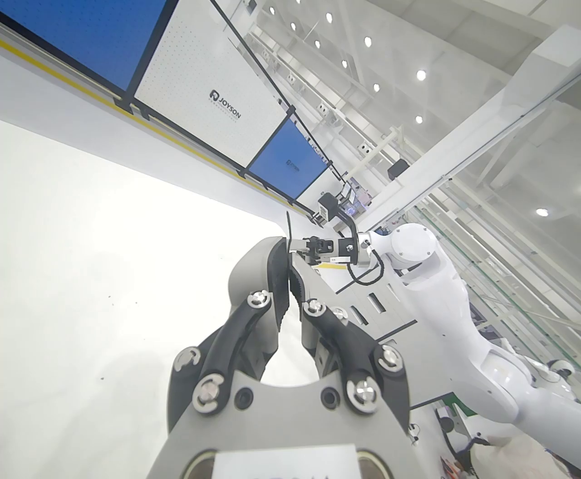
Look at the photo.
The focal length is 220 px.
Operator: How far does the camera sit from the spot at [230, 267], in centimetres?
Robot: approx. 45.5 centimetres
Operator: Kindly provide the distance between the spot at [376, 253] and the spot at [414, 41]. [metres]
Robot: approx. 5.106 metres
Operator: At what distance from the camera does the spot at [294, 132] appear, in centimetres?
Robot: approx. 234.7 centimetres
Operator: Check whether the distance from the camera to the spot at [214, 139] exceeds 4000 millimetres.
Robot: no
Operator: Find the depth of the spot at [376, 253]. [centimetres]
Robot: approx. 37.4 centimetres
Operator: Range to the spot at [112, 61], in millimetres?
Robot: approx. 1456 millimetres
